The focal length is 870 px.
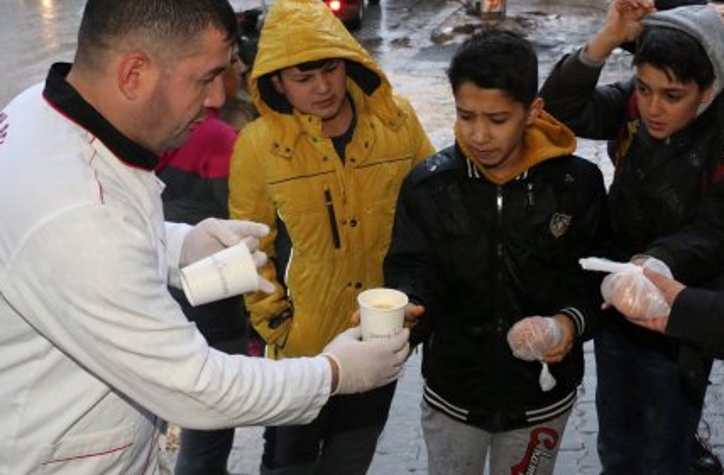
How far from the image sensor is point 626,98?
9.59 feet

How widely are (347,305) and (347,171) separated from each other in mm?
443

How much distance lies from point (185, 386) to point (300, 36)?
1366 millimetres

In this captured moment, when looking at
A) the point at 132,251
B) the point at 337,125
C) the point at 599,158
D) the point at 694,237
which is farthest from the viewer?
the point at 599,158

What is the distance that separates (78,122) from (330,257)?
3.79ft

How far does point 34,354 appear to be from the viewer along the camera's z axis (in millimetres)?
1834

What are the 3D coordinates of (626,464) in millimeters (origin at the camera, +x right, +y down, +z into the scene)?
(869, 745, 2830)

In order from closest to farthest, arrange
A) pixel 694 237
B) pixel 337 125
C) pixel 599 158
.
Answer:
pixel 694 237 → pixel 337 125 → pixel 599 158

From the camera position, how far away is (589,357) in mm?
4830

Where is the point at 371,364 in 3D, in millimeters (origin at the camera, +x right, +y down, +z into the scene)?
(24, 305, 2121)

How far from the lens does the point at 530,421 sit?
262 cm

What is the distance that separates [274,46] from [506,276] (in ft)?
3.38

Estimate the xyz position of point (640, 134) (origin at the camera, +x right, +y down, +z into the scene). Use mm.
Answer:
(891, -330, 2723)

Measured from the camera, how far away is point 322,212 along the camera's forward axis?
2823 mm

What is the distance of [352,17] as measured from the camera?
15.3m

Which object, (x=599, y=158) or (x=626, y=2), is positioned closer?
(x=626, y=2)

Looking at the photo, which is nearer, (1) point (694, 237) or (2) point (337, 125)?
(1) point (694, 237)

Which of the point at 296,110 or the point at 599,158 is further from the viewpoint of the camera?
the point at 599,158

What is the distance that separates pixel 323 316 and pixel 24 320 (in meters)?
1.20

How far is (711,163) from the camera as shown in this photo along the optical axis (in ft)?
8.35

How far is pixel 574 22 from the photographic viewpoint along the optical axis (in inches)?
636

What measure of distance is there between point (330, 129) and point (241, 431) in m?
1.90

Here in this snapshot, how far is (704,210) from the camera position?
253cm
